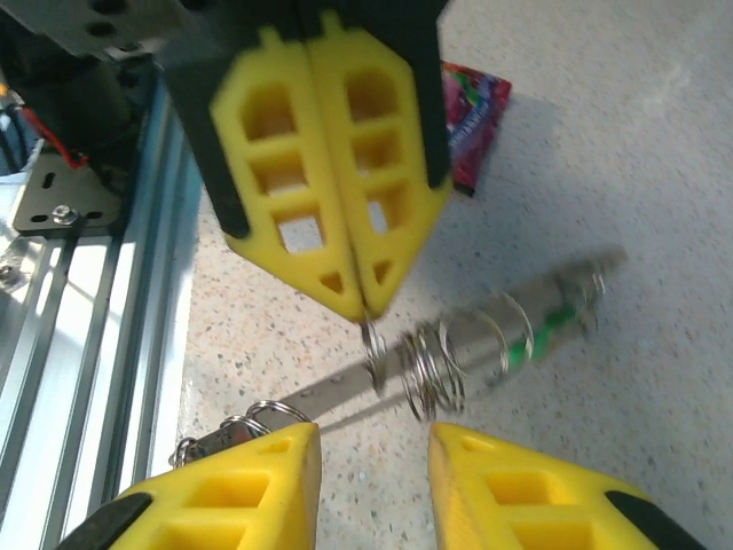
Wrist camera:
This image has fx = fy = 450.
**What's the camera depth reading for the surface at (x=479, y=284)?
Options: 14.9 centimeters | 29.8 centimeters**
29.8 centimeters

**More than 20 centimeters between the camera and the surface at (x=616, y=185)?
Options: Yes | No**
Yes

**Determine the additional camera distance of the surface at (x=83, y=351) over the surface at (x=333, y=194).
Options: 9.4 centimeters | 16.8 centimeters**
16.8 centimeters

